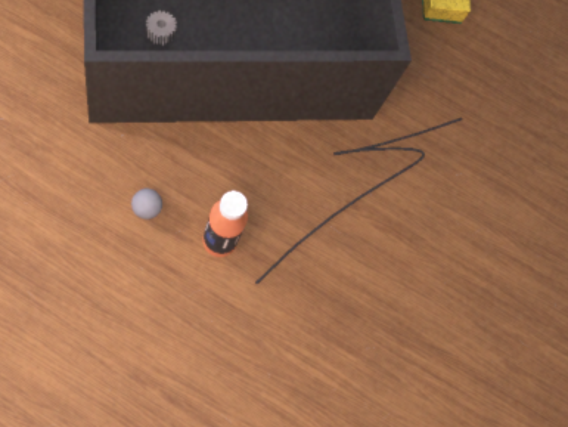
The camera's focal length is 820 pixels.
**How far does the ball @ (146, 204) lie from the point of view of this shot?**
Approximately 103.5 centimetres.

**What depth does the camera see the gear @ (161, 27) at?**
Roughly 116.0 centimetres from the viewpoint.

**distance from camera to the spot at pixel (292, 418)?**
I'd estimate 102.2 centimetres.

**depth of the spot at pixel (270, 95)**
Maybe 107.2 centimetres.

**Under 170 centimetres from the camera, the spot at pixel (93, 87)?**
yes

